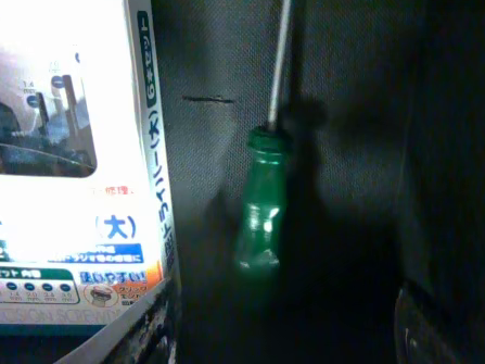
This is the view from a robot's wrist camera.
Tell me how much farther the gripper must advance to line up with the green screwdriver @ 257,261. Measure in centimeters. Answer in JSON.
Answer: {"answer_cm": 4}
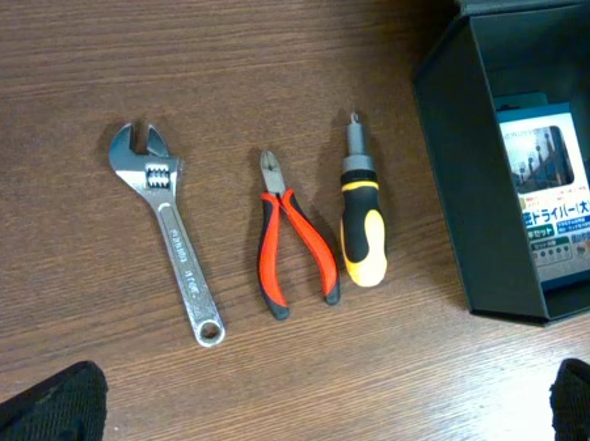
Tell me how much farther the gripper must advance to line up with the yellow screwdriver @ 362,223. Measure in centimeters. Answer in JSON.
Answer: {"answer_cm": 18}
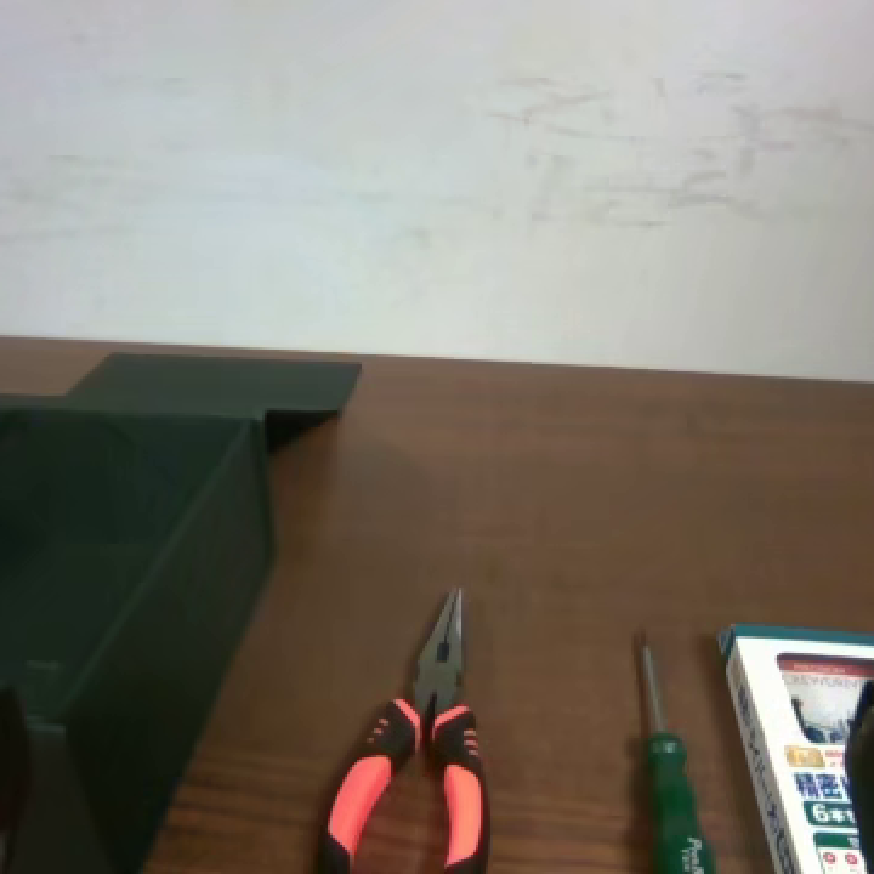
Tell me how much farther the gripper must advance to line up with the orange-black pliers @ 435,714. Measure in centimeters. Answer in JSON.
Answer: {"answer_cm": 16}
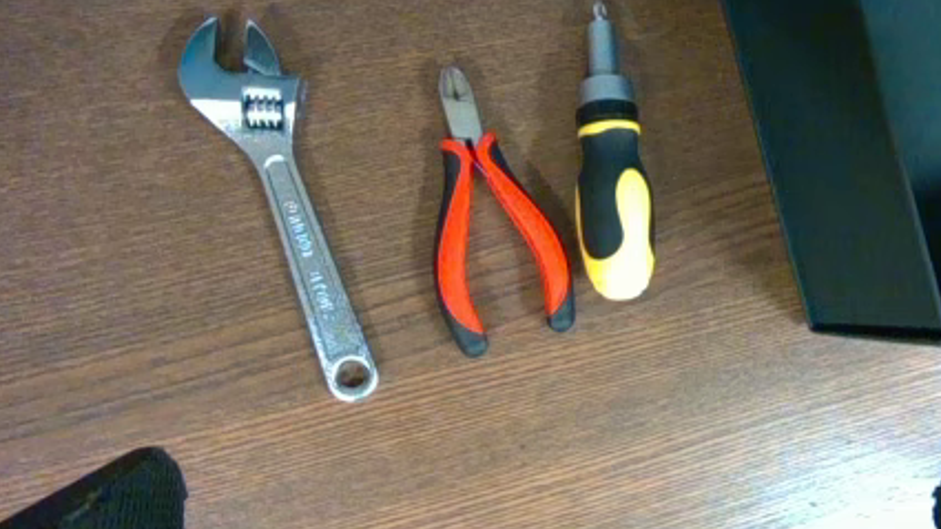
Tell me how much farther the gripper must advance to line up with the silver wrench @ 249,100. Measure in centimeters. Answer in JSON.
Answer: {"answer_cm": 18}
